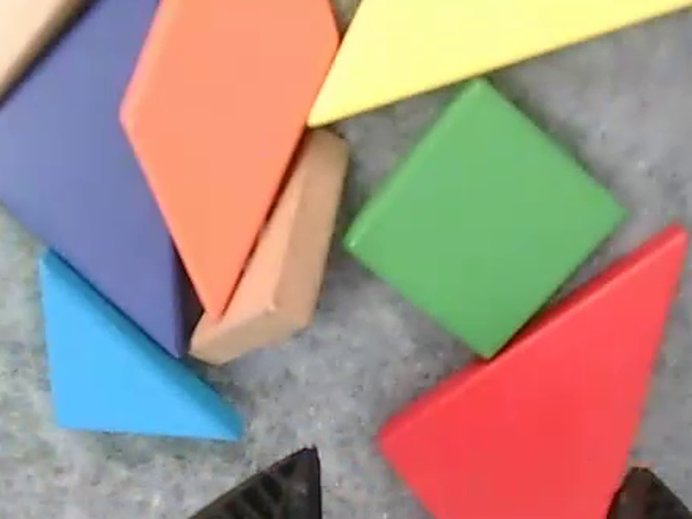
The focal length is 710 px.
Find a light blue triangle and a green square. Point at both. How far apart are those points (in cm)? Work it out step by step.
Light blue triangle: pixel (109, 374), depth ≈ 13.2 cm
Green square: pixel (484, 213), depth ≈ 12.4 cm
Gap in the image plane ≈ 7.3 cm
Depth gap = 13.2 − 12.4 = 0.8 cm
Straight-line distance = √(gap in the image plane² + depth gap²) = √(7.3² + 0.8²) = 7.3 cm
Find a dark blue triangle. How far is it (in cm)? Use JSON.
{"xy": [70, 171], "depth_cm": 12.0}
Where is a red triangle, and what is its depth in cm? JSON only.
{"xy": [541, 425], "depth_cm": 14.2}
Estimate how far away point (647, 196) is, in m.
0.13
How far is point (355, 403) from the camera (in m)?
0.14
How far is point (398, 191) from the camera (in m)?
0.12
